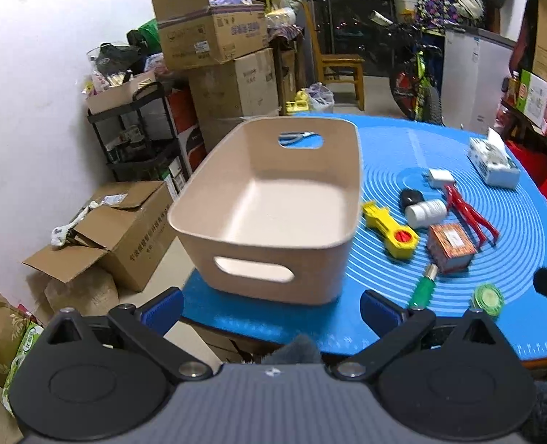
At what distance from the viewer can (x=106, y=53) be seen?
0.850 m

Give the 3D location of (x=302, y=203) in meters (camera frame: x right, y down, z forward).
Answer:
(0.049, -0.032, 0.461)

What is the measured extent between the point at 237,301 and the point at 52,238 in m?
0.872

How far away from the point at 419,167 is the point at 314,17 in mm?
2312

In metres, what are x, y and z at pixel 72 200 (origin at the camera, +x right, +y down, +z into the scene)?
(-0.892, -0.099, 0.955)

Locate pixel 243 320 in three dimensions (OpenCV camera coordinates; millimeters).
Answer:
(-37, 119, 310)

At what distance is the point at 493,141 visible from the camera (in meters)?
0.411

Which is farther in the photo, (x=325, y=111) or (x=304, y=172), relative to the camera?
(x=325, y=111)

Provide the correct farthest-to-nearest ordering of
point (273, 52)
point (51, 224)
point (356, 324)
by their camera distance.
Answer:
point (273, 52), point (51, 224), point (356, 324)

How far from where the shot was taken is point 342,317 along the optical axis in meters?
0.297

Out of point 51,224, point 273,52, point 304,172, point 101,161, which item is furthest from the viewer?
point 273,52

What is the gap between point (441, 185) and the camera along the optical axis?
0.444 meters

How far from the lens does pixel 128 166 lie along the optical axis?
1052mm

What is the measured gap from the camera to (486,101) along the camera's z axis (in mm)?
1124

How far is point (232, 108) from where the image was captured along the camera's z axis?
106.2cm

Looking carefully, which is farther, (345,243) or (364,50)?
(364,50)

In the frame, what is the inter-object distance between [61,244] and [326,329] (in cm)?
94.6

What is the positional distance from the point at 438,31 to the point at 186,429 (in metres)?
2.390

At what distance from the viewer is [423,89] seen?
1.052m

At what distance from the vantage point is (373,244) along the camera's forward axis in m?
0.375

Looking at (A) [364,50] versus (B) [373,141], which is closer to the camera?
(B) [373,141]

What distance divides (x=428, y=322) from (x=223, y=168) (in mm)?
377

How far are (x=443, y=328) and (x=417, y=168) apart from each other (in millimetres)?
518
